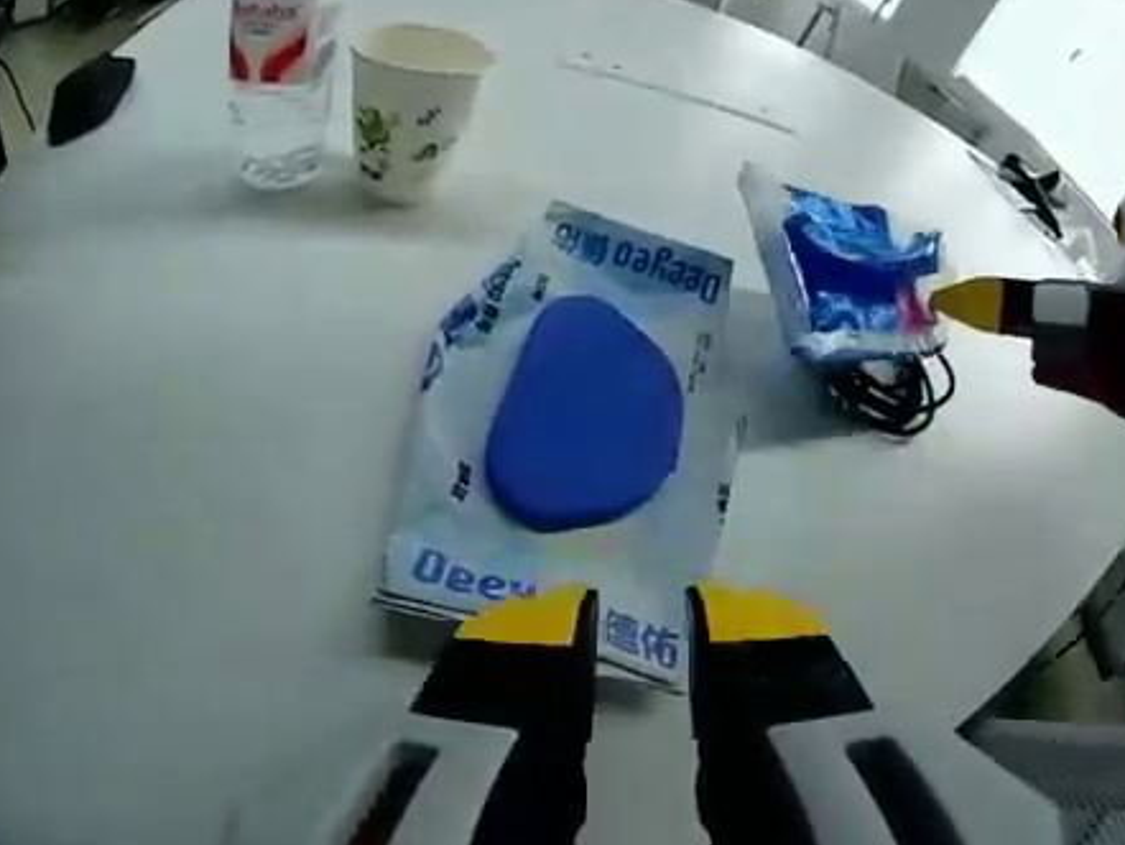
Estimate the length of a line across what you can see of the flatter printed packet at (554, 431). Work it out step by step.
Actual size ~ 12.7 cm
Edge pixels: (422, 401), (732, 473)
Size in the image = sqrt((732 - 422)**2 + (473 - 401)**2) = 318 px
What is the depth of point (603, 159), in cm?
35.9
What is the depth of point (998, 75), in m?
2.109
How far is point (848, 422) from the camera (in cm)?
28.4
